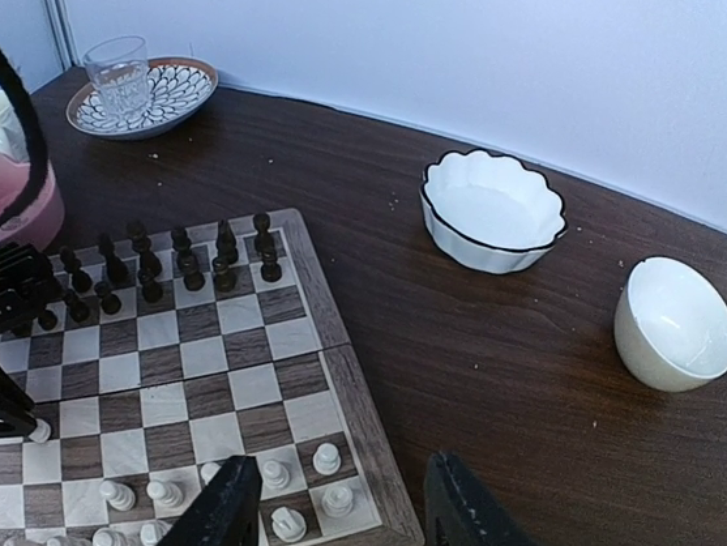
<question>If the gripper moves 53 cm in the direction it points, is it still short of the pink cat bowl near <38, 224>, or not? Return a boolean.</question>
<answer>false</answer>
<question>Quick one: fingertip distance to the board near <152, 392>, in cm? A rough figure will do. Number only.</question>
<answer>21</answer>
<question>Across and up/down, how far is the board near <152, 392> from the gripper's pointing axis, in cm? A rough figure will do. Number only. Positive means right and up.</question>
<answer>[-12, -11]</answer>
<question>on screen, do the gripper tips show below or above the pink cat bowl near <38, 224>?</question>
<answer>below</answer>
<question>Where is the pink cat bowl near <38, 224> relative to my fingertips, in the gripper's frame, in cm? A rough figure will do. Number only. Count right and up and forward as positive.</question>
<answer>[-29, -4, 27]</answer>
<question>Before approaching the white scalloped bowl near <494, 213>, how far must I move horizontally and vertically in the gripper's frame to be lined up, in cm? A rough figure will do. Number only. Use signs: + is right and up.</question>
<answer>[15, -6]</answer>
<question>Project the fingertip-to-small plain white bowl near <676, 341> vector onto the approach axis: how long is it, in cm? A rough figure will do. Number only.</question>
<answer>18</answer>
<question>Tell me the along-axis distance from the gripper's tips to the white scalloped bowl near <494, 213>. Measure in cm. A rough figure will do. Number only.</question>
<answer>33</answer>
